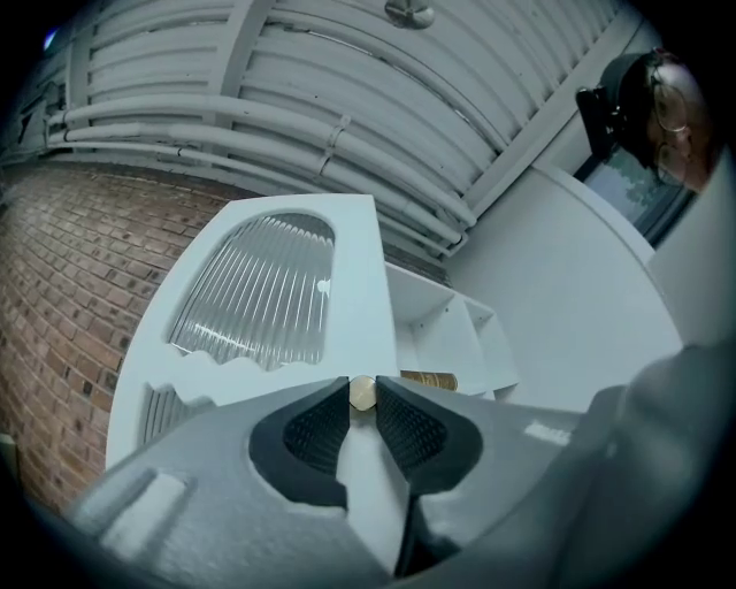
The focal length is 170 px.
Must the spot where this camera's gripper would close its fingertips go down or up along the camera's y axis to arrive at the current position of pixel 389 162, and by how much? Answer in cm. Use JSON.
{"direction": "up", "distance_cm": 67.4}

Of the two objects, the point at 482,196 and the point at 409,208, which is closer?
the point at 409,208

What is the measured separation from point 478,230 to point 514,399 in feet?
3.905

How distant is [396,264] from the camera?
107.2 centimetres

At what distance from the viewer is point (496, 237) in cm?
104.9

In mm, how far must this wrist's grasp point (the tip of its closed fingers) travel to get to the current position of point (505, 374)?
745

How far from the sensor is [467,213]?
94.0cm

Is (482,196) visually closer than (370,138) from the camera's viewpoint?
No

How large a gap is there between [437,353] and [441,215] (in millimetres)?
1151

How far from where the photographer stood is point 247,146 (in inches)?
23.34

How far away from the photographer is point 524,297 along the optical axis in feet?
2.634

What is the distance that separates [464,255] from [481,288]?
0.331 m

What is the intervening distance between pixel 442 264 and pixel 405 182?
0.866m

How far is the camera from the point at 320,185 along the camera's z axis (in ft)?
2.751

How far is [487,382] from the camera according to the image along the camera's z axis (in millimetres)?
392

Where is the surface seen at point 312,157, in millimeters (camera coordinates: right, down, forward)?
(-262, -652, 697)

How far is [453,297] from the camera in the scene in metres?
0.570

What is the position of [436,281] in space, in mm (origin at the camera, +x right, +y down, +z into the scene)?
(510, -77, 1219)

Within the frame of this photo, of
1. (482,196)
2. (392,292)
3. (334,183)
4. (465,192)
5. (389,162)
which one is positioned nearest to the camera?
(392,292)

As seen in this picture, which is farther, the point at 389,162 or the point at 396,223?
the point at 396,223

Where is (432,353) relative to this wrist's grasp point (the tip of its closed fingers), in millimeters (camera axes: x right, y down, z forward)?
(232, 171, 478)

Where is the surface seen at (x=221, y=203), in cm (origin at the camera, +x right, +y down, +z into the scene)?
(-71.6, -43.9, 65.6)

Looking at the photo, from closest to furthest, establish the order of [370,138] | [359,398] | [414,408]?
[414,408], [359,398], [370,138]

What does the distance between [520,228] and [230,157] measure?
5.820 feet

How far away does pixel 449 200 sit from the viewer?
0.874 metres

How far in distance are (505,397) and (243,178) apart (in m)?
1.663

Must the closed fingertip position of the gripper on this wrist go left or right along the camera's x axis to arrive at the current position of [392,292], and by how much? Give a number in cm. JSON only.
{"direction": "right", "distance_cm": 7.3}
